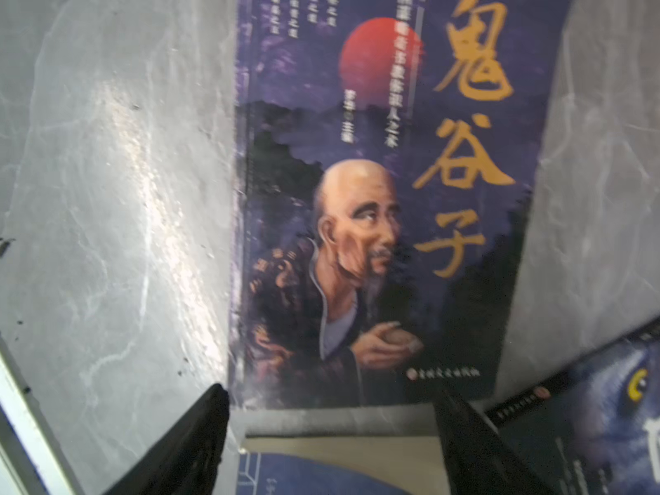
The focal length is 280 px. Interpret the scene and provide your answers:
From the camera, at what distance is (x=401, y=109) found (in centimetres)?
13.3

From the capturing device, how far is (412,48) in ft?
0.419

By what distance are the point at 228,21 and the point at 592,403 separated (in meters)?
0.295

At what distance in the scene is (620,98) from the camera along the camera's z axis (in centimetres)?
17.1

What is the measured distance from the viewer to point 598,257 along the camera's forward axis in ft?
0.606

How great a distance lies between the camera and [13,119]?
0.119 m

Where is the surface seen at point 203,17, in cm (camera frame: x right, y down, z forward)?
(-5.9, -10.0, 12.6)

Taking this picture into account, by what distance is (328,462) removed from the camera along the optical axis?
0.172 meters

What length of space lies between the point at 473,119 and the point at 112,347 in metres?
0.209

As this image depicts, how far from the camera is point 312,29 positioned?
4.74 inches

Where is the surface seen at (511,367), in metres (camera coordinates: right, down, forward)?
(0.118, 0.073, 0.186)

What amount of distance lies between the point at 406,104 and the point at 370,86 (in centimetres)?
1.9

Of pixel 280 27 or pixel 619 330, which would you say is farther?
pixel 619 330

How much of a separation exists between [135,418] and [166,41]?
6.86 inches

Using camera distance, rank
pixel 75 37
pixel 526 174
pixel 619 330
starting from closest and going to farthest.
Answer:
pixel 75 37 < pixel 526 174 < pixel 619 330

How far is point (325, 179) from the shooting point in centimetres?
13.3

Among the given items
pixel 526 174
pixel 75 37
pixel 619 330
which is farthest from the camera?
pixel 619 330

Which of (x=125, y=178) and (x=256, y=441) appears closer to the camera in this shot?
(x=125, y=178)

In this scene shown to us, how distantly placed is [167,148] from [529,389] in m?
0.254

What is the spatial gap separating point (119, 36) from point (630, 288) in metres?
0.329

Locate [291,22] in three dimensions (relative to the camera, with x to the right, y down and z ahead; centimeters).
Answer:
(-1.7, -9.3, 11.9)

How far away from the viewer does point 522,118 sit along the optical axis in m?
0.143
